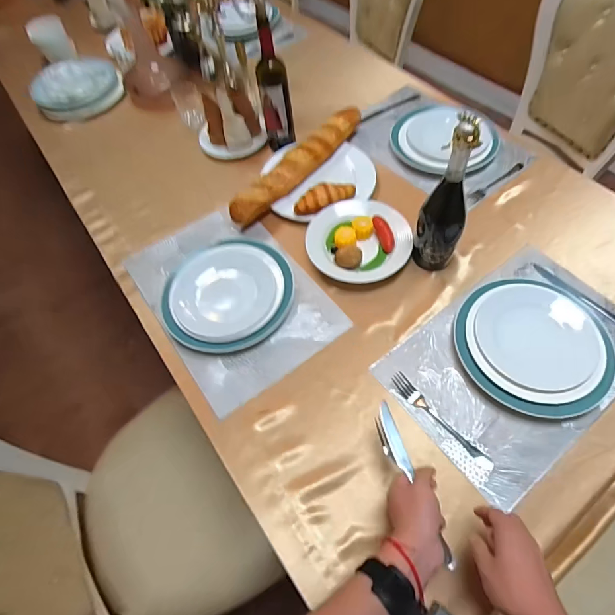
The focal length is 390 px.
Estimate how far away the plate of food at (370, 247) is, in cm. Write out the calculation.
Opposite edges: (304, 241), (412, 241)
Real span ≈ 23.1 cm
Span in the image = 412 - 304 = 108 px
Distance = focal length * real span / span in the image = 390 * 23.1 / 108 = 83.4 cm
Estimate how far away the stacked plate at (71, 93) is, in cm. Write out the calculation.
Opposite edges: (29, 89), (124, 89)
Real span ≈ 29.4 cm
Span in the image = 124 - 29 = 95 px
Distance = focal length * real span / span in the image = 390 * 29.4 / 95 = 120.7 cm
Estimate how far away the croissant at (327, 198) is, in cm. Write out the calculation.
Opposite edges: (293, 212), (354, 185)
Real span ≈ 15.2 cm
Span in the image = sqrt((354 - 293)^2 + (212 - 185)^2) = 67 px
Distance = focal length * real span / span in the image = 390 * 15.2 / 67 = 88.5 cm
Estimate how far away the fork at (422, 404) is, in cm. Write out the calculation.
Opposite edges: (392, 376), (490, 470)
Real span ≈ 22.6 cm
Span in the image = sqrt((490 - 392)^2 + (470 - 376)^2) = 136 px
Distance = focal length * real span / span in the image = 390 * 22.6 / 136 = 64.8 cm
